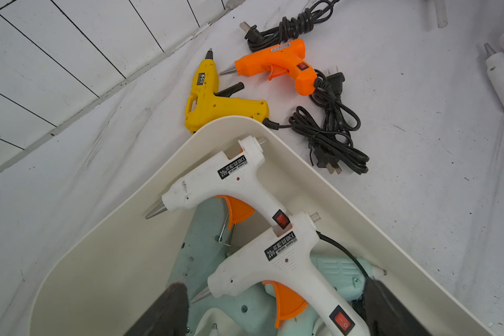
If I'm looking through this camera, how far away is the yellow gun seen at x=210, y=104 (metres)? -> 0.310m
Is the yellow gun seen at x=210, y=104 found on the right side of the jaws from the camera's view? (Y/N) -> N
